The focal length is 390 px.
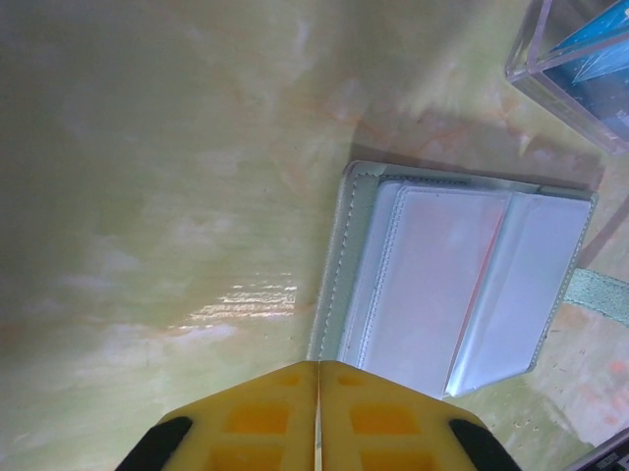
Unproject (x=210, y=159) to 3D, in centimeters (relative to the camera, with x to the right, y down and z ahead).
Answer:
(-2.5, -1.8, 9.3)

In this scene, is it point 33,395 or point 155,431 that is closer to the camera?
point 155,431

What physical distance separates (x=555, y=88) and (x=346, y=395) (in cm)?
13.9

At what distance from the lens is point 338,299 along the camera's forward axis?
12.7 centimetres

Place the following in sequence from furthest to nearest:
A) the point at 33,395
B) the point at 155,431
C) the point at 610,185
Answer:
1. the point at 610,185
2. the point at 33,395
3. the point at 155,431

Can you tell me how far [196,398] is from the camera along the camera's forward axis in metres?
0.11

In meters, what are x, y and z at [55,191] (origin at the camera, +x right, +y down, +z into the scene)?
(-0.054, -0.009, 0.079)

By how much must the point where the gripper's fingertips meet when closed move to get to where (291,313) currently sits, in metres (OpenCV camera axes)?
(-0.008, -0.005, 0.027)

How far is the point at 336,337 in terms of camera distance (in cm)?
13.3

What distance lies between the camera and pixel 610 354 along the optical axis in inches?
11.91

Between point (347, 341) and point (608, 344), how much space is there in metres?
0.27

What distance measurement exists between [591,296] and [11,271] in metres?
0.25

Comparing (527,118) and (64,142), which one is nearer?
(64,142)

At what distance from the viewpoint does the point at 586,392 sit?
0.994ft

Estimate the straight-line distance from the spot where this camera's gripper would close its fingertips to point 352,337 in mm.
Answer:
36

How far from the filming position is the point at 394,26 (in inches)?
4.20

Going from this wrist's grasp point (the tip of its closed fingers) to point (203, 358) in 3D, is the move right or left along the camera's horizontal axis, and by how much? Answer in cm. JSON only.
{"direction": "left", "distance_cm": 3.3}

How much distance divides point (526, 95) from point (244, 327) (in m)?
0.13

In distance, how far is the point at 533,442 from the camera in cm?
27.7

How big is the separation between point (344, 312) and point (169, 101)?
0.270ft

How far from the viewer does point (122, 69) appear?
0.08m

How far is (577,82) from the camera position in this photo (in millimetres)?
139

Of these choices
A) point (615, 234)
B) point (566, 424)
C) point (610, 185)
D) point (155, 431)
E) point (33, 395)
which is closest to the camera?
point (155, 431)

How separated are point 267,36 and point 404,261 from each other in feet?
0.26

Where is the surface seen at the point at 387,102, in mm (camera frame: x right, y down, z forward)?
(22, -39, 114)

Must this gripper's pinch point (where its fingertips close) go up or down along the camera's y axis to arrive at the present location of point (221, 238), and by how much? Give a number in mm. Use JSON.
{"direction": "up", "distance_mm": 29}

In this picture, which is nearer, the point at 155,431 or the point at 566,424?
the point at 155,431
